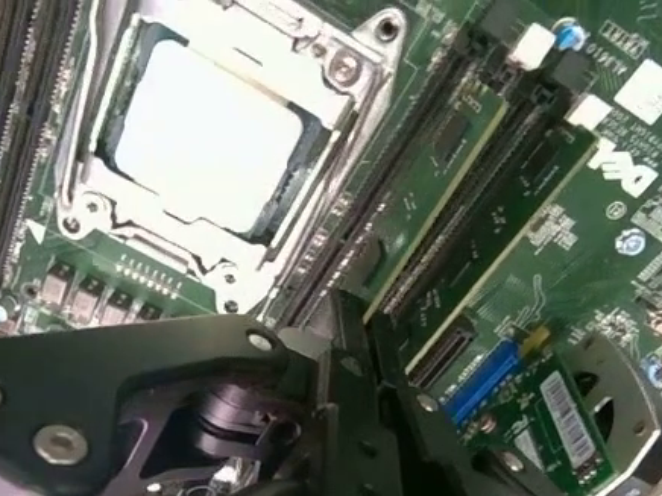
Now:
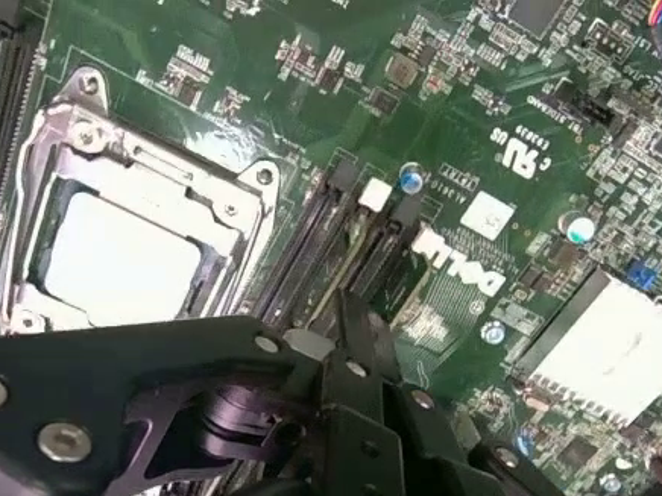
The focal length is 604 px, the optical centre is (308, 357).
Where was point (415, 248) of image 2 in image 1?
[570, 120]
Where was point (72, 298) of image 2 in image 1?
[144, 177]
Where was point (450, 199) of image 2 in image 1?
[606, 69]
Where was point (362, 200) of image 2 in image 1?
[510, 58]
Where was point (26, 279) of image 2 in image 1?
[93, 153]
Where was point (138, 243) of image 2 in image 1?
[230, 110]
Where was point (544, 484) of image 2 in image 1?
on the gripper
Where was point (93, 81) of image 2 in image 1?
out of view
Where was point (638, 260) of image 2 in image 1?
out of view
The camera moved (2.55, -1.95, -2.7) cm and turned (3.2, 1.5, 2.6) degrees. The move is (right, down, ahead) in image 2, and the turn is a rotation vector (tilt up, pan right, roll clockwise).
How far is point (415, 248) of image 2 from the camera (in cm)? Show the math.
Same point in image 1: (570, 120)
Lens distortion: small
Without the rotation = (570, 120) rotated by (-3.2, -1.5, -2.6) degrees = (536, 150)
Parallax in x = 536 - 415 = 121 px
Pixels from centre = 536 - 308 = 228 px
Depth = (focal length × move right - pixels from centre × move ahead) / parallax = (604 × 2.55 - 228 × (-2.7)) / 121 = (1540.2 - (-615.6)) / 121 = 2155.8 / 121 = 17.8 cm
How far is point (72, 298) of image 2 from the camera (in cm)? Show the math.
Same point in image 1: (144, 177)
Lens distortion: small
Without the rotation = (144, 177) rotated by (-3.2, -1.5, -2.6) degrees = (122, 220)
Parallax in y = 220 - 298 = -78 px
Pixels from centre = 220 - 357 = -137 px
Depth = (focal length × move down - pixels from centre × move ahead) / parallax = (604 × (-1.95) - (-137) × (-2.7)) / (-78) = (-1177.8 - 369.9) / (-78) = -1547.7 / (-78) = 19.8 cm
